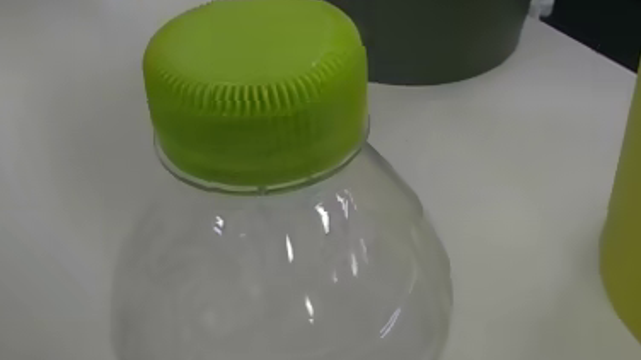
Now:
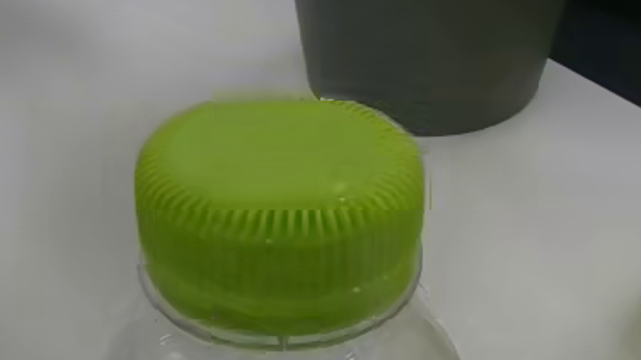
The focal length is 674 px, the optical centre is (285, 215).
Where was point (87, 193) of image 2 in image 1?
[92, 135]
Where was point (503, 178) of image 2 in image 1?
[482, 123]
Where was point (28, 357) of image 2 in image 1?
[39, 277]
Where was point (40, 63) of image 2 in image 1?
[45, 18]
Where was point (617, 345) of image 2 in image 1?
[578, 268]
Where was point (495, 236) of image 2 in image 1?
[471, 174]
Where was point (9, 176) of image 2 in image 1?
[18, 120]
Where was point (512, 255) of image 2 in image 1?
[486, 190]
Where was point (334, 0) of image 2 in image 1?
out of view
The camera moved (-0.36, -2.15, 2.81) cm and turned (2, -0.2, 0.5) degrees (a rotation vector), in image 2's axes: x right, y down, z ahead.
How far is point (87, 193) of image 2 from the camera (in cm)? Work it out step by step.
Same point in image 1: (92, 135)
Lens distortion: small
Corrected for the turn = (92, 135) rotated by (-2, 0.2, -0.5) degrees = (95, 161)
Parallax in y = 161 − 193 = -32 px
Pixels from centre = 161 − 215 = -54 px
Depth = (focal length × move down − pixels from centre × move ahead) ÷ parallax = (674 × (-2.15) − (-54) × 2.81) ÷ (-32) = (-1449.1 − (-151.74)) ÷ (-32) = -1297.36 ÷ (-32) = 40.5 cm
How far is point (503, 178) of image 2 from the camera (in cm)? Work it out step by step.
Same point in image 1: (482, 123)
Lens distortion: small
Corrected for the turn = (482, 123) rotated by (-2, 0.2, -0.5) degrees = (483, 145)
Parallax in y = 145 − 178 = -33 px
Pixels from centre = 145 − 215 = -70 px
Depth = (focal length × move down − pixels from centre × move ahead) ÷ parallax = (674 × (-2.15) − (-70) × 2.81) ÷ (-33) = (-1449.1 − (-196.7)) ÷ (-33) = -1252.4 ÷ (-33) = 38.0 cm
